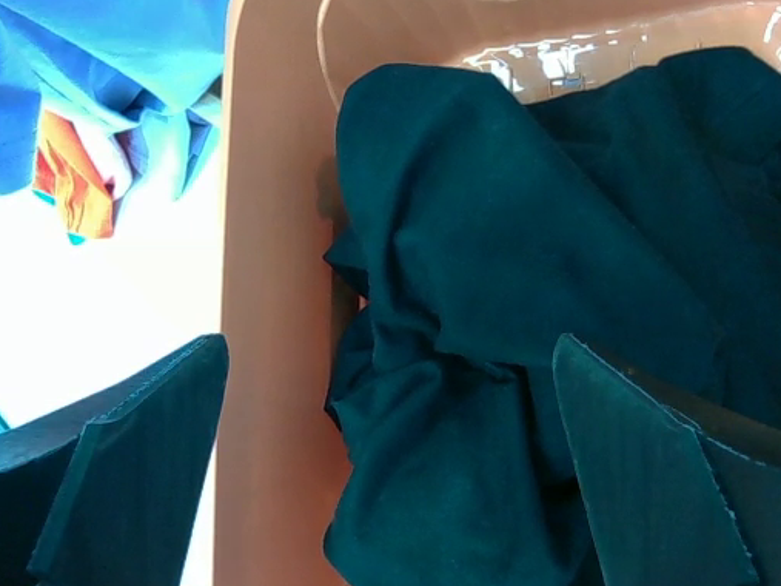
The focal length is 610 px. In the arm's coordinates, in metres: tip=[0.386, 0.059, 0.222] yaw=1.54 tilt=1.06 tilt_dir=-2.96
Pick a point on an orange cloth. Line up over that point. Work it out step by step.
Orange cloth: pixel (67, 175)
Going straight down, the gripper lands at: (456, 352)
Gap right in the image: about -0.328 m
Gap up in the image: about 0.138 m
Image right, in the arm's axes = (cos(yaw), sin(yaw)) = (cos(1.54), sin(1.54)) = (0.031, 1.000)
Image up, in the arm's axes = (-sin(yaw), cos(yaw)) = (-1.000, 0.031)
Move = gap right * image right + gap up * image up = -0.328 * (0.031, 1.000) + 0.138 * (-1.000, 0.031) = (-0.148, -0.324) m
Goal = tip + move = (0.386, 0.059) + (-0.148, -0.324) = (0.238, -0.265) m
Distance to move = sqrt((-0.148)^2 + (-0.324)^2) = 0.356 m
Already lined up (within 0.02 m)? 0.356 >= 0.02, so no
